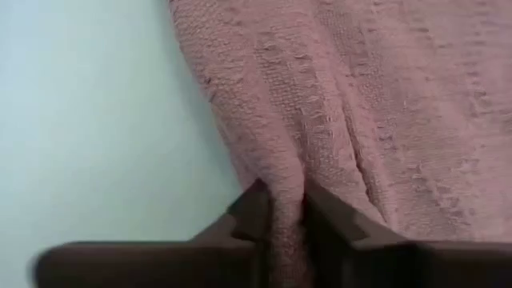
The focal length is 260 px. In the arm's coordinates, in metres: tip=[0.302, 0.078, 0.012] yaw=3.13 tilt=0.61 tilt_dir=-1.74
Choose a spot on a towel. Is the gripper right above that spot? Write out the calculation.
Towel: at (336, 95)
Spot straight below the gripper: (281, 189)
Offset right in the picture ≈ 0.026 m
Offset up in the picture ≈ 0.044 m
Picture right, in the arm's axes = (cos(yaw), sin(yaw)) = (cos(3.13), sin(3.13)) = (-1.000, 0.012)
Picture up, in the arm's axes = (-sin(yaw), cos(yaw)) = (-0.012, -1.000)
Move = offset right * picture right + offset up * picture up = 0.026 * (-1.000, 0.012) + 0.044 * (-0.012, -1.000) = (-0.027, -0.044) m
Target = tip + move = (0.302, 0.078) + (-0.027, -0.044) = (0.275, 0.034) m
Length of the move = sqrt((-0.027)^2 + (-0.044)^2) = 0.052 m
Lined up (within 0.02 m)? 0.052 >= 0.02, so no
